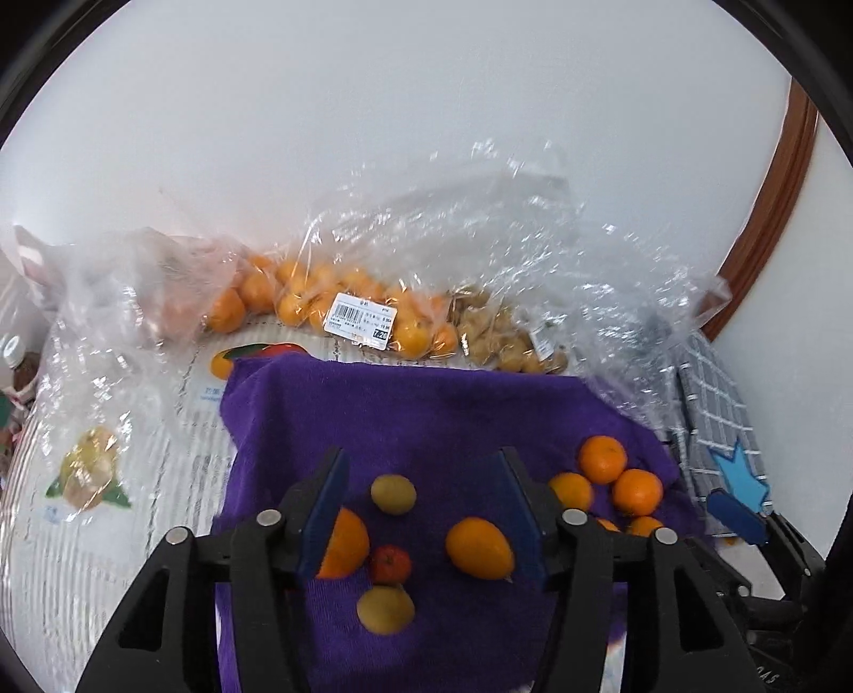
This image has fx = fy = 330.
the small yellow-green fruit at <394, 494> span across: 0.026 m
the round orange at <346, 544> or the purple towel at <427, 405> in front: The round orange
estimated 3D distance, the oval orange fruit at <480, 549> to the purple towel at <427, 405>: 0.113 m
